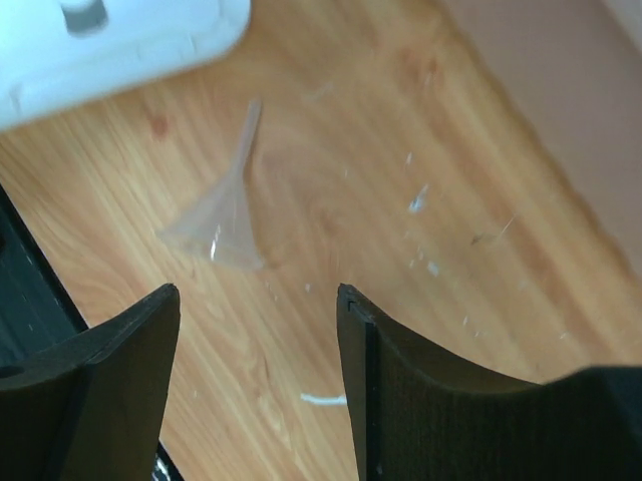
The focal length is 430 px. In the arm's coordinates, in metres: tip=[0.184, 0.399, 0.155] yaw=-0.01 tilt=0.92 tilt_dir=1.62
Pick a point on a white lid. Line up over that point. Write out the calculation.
White lid: pixel (20, 57)
Spot straight below the gripper: (282, 278)
Gap right in the picture: about -0.175 m
Gap up in the picture: about 0.148 m
Picture right, in the arm's axes = (cos(yaw), sin(yaw)) = (cos(-0.01), sin(-0.01)) = (1.000, -0.010)
Picture up, in the arm's axes = (-sin(yaw), cos(yaw)) = (0.010, 1.000)
Move = gap right * picture right + gap up * picture up = -0.175 * (1.000, -0.010) + 0.148 * (0.010, 1.000) = (-0.174, 0.150) m
New position = tip + move = (0.184, 0.399) + (-0.174, 0.150) = (0.010, 0.549) m
Distance to move = sqrt((-0.174)^2 + 0.150^2) = 0.230 m
Lined up already (within 0.02 m)? 0.230 >= 0.02, so no
